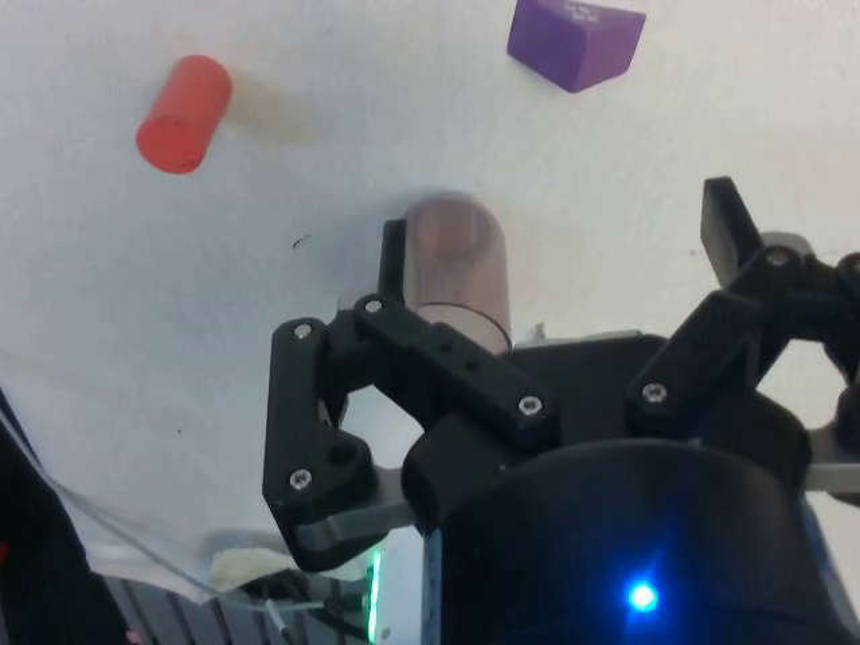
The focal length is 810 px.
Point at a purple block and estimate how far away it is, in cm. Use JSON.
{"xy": [581, 46], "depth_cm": 34.9}
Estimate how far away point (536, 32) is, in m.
0.364
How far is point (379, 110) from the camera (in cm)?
40.9
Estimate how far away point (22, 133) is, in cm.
43.2
